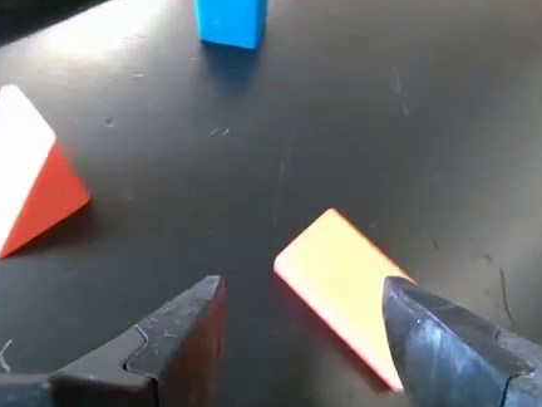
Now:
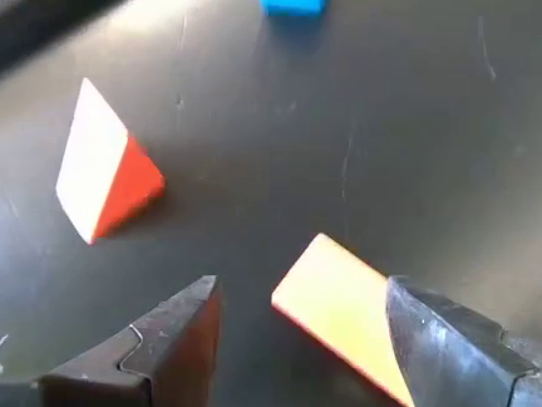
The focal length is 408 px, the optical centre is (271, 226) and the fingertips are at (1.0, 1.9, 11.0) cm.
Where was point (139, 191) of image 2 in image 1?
[60, 204]
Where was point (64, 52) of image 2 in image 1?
out of view
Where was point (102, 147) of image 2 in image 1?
[22, 153]
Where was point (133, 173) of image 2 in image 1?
[54, 185]
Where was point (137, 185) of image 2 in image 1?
[58, 198]
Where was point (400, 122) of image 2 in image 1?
[330, 147]
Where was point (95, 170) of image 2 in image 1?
[10, 177]
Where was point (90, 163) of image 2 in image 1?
[5, 171]
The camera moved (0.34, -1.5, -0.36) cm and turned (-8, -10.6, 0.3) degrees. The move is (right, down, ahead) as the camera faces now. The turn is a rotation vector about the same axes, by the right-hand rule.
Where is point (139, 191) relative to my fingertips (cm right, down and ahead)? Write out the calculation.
Match in image 1: (60, 204)
Lens distortion: small
Corrected for the turn = (60, 204) rotated by (8, 10.6, -0.3) degrees = (145, 151)
Disparity in y = 151 - 191 = -40 px
Pixels from centre = 151 - 226 = -75 px
Depth = (focal length * move down - pixels from centre * move ahead) / disparity = (408 * (-1.5) - (-75) * (-0.36)) / (-40) = (-612 - 27) / (-40) = -639 / (-40) = 16.0 cm
Right of the camera = (x - centre x) * depth / focal length = (139 - 271) * 16.0 / 408 = -5.2 cm
Down from the camera = (y - centre y) * depth / focal length = (191 - 226) * 16.0 / 408 = -1.4 cm
From the fingertips = (right, down, depth) - fingertips = (-5.2, -1.4, 16.0) - (1.0, 1.9, 11.0) = (-6.2, -3.3, 5.0) cm
Is that point where the fingertips would close? no
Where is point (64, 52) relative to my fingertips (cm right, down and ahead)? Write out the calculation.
Match in image 1: out of view, so can't triangulate
Depth ≈ 20.4 cm
Right of the camera ≈ -10.5 cm
Down from the camera ≈ -8.8 cm
From the fingertips = (right, down, depth) - fingertips = (-10.5, -8.8, 20.4) - (1.0, 1.9, 11.0) = (-11.5, -10.7, 9.4) cm
Is that point where the fingertips would close? no
